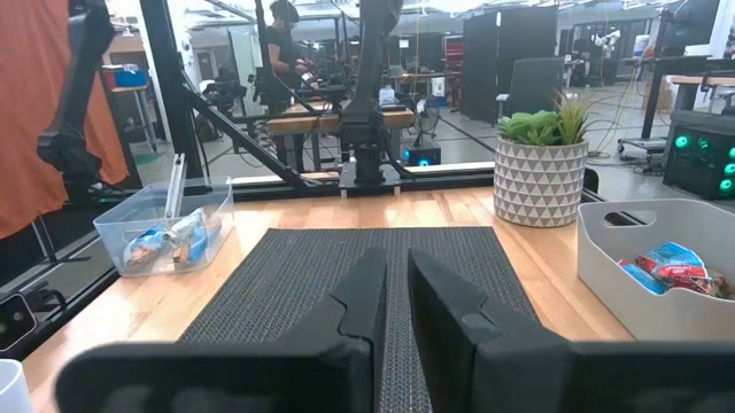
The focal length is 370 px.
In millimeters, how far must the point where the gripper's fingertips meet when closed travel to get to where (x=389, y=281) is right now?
350

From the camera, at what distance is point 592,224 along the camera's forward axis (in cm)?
43.0

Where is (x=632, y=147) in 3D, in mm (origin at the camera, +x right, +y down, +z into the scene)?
(2865, -621, 3957)

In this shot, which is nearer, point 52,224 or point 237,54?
point 52,224

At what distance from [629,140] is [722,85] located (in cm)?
99.8

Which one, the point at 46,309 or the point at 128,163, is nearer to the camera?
the point at 46,309

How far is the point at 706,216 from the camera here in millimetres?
399

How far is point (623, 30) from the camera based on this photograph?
156.24 inches

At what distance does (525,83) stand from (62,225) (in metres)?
3.88

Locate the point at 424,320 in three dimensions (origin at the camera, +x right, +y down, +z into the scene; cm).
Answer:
(1.4, 2.8, 9.0)

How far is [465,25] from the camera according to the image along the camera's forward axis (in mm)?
4170

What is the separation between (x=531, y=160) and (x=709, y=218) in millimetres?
204

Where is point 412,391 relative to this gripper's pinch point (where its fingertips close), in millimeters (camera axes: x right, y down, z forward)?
(28, 131, 187)

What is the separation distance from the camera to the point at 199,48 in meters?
3.37

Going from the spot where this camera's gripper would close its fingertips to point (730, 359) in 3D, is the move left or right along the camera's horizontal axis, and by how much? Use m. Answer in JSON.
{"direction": "right", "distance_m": 0.024}

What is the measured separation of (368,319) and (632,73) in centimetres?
513.3

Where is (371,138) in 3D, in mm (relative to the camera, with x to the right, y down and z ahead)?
(13, -131, 729)

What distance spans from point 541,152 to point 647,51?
4288mm

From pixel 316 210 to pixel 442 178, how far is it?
275 mm

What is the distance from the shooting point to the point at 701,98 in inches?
131.75

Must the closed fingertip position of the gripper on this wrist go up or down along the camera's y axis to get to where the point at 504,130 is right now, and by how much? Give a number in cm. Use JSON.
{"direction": "up", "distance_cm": 13.6}

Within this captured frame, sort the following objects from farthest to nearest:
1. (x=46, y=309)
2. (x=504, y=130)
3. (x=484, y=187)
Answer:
1. (x=484, y=187)
2. (x=504, y=130)
3. (x=46, y=309)

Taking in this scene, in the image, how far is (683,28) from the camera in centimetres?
344.3

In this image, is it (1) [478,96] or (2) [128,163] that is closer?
(2) [128,163]

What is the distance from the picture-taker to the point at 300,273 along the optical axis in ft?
1.58

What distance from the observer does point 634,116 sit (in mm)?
4114

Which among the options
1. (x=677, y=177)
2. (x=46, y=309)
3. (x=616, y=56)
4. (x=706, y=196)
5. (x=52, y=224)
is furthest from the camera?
(x=616, y=56)
